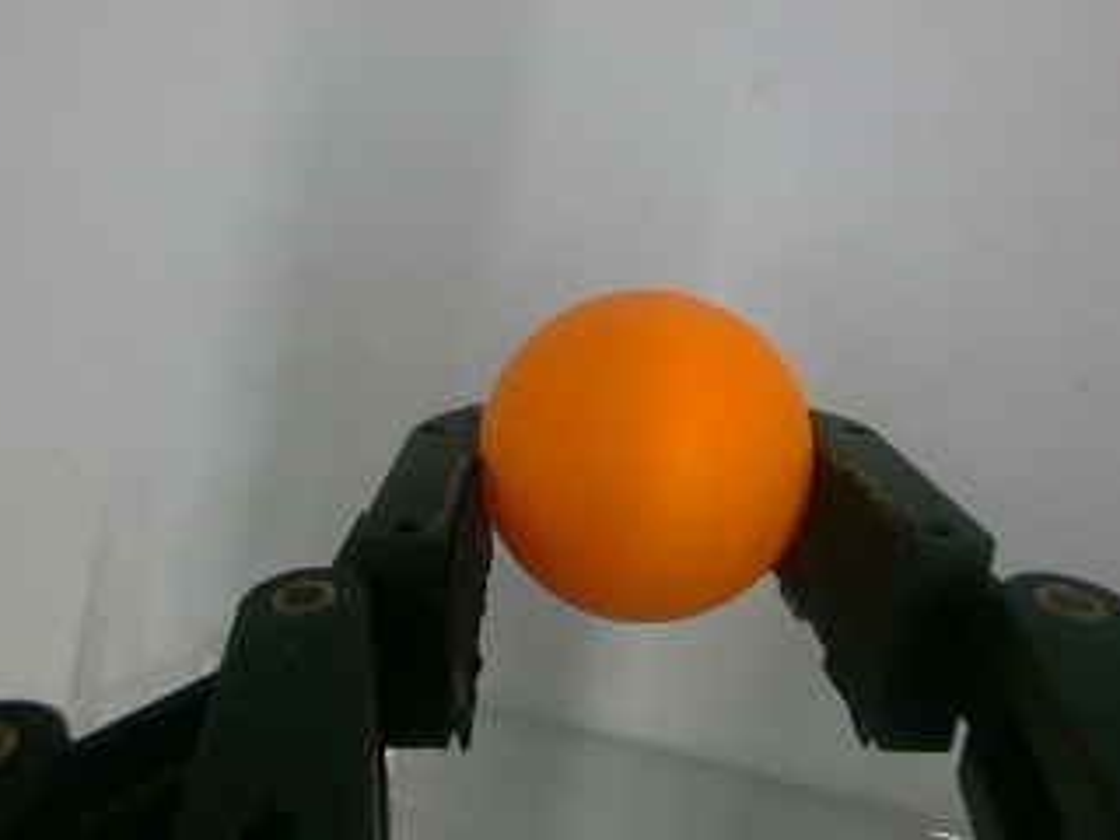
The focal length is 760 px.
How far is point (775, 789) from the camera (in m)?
0.19
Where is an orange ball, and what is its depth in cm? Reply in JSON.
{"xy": [645, 439], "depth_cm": 7.3}
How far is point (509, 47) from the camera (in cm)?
19.9
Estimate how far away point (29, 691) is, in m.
0.23
